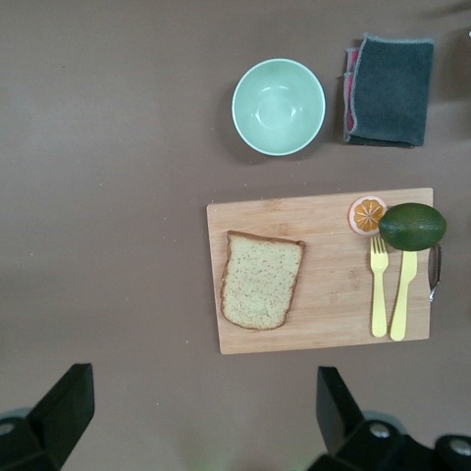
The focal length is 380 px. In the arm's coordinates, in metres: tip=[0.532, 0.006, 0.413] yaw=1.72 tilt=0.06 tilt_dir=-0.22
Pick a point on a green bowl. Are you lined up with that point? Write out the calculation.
Green bowl: pixel (278, 103)
Where the gripper would land: (230, 230)
Gap right in the picture ≈ 0.068 m
Gap up in the picture ≈ 0.179 m
Picture right, in the arm's axes = (cos(yaw), sin(yaw)) = (cos(1.72), sin(1.72)) = (-0.149, 0.989)
Picture up, in the arm's axes = (-sin(yaw), cos(yaw)) = (-0.989, -0.149)
Move = gap right * picture right + gap up * picture up = 0.068 * (-0.149, 0.989) + 0.179 * (-0.989, -0.149) = (-0.187, 0.041) m
Target = tip + move = (0.532, 0.006) + (-0.187, 0.041) = (0.345, 0.047) m
Length of the move = sqrt((-0.187)^2 + 0.041^2) = 0.191 m
Lined up (within 0.02 m)? 0.191 >= 0.02, so no
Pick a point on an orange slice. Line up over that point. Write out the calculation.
Orange slice: pixel (367, 210)
Where the gripper would land: (230, 230)
Gap right in the picture ≈ 0.199 m
Gap up in the picture ≈ 0.029 m
Picture right, in the arm's axes = (cos(yaw), sin(yaw)) = (cos(1.72), sin(1.72)) = (-0.149, 0.989)
Picture up, in the arm's axes = (-sin(yaw), cos(yaw)) = (-0.989, -0.149)
Move = gap right * picture right + gap up * picture up = 0.199 * (-0.149, 0.989) + 0.029 * (-0.989, -0.149) = (-0.058, 0.192) m
Target = tip + move = (0.532, 0.006) + (-0.058, 0.192) = (0.474, 0.198) m
Length of the move = sqrt((-0.058)^2 + 0.192^2) = 0.201 m
Lined up to begin with (within 0.02 m)? 0.201 >= 0.02, so no
